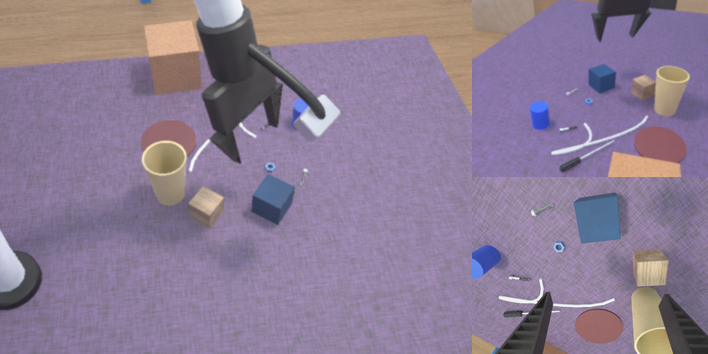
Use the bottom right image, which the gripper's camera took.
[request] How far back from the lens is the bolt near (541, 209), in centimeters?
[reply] Estimated at 24.0 centimetres.
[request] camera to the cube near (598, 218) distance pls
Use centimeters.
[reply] Depth: 19.5 centimetres.
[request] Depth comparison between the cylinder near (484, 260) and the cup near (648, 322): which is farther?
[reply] Looks like the cylinder.
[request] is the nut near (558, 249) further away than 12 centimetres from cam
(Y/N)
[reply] Y
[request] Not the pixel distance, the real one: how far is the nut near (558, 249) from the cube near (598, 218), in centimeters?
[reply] Approximately 10.2 centimetres.
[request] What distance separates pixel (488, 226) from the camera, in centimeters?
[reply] The camera is 26.5 centimetres from pixel (488, 226).
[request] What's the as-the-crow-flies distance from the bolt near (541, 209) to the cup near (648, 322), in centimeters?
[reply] That's roughly 22.1 centimetres.
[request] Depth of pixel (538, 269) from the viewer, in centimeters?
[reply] Looks like 29.6 centimetres.
